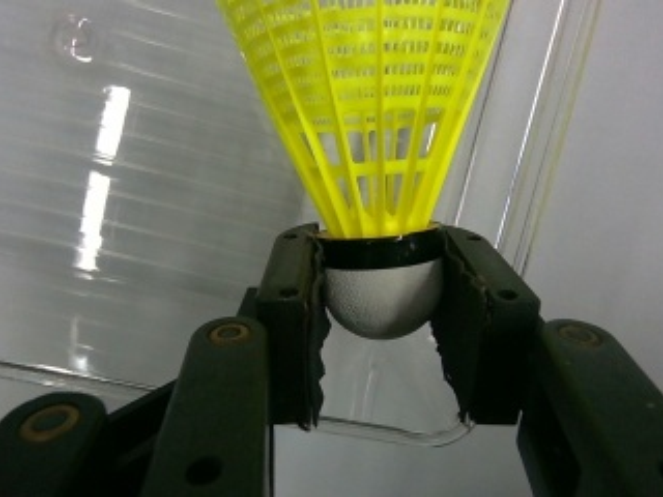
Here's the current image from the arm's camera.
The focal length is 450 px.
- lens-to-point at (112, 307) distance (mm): 160
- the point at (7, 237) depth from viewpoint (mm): 154
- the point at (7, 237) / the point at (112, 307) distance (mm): 42
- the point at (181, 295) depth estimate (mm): 163
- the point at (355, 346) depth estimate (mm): 172
